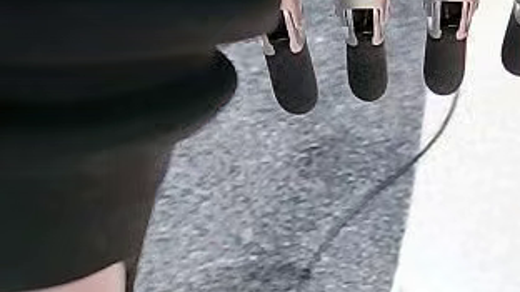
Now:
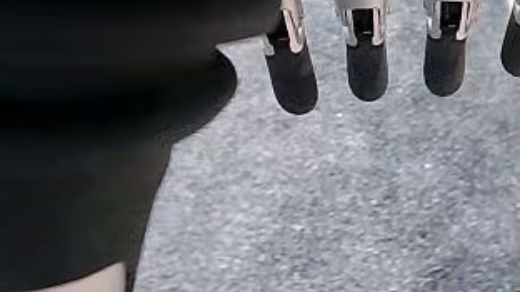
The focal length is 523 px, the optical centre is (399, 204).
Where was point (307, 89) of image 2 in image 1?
on the gripper
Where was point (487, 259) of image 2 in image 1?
[366, 142]
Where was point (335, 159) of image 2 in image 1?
hidden
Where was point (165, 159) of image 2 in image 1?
on the gripper
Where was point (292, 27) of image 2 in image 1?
on the gripper
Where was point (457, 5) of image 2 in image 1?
on the gripper
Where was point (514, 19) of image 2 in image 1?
on the gripper
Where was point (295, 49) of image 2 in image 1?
on the gripper
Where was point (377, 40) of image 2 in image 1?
on the gripper
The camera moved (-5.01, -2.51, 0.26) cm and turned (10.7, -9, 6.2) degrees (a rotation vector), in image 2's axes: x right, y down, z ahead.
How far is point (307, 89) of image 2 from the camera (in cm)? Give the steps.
In image 1: it moves with the camera, so can't triangulate
Depth by eye: about 17.5 cm
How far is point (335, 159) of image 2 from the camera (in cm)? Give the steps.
In image 1: hidden, so can't triangulate
Depth by eye: about 65.7 cm
